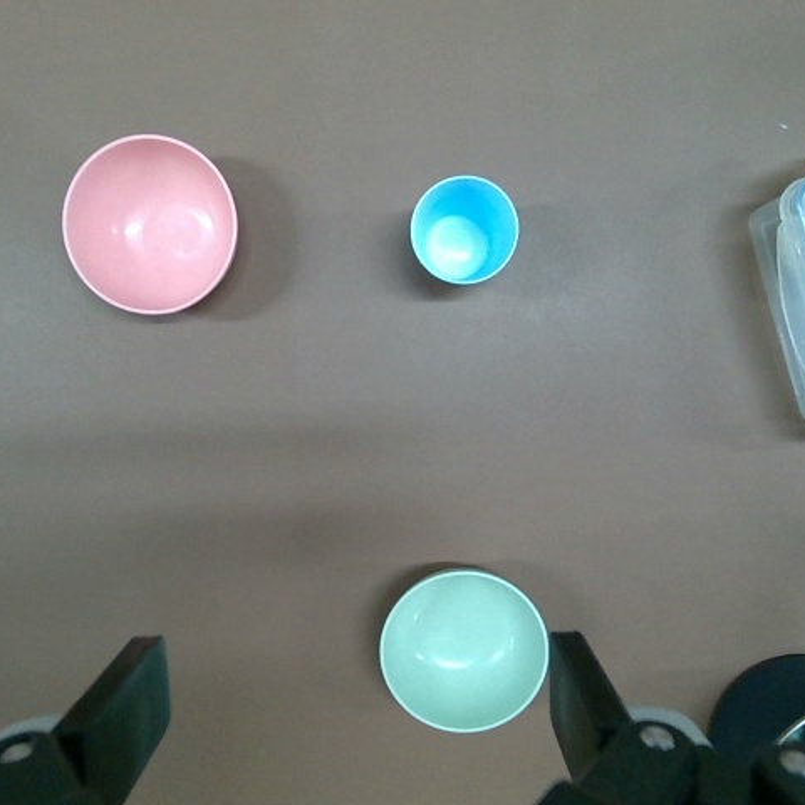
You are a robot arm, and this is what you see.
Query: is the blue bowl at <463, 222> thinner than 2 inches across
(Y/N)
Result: N
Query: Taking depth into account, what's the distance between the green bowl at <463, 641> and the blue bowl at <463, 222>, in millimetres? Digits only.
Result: 358
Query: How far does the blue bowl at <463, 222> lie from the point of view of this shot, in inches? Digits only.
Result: 21.0
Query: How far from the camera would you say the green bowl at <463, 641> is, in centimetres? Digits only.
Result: 56.5
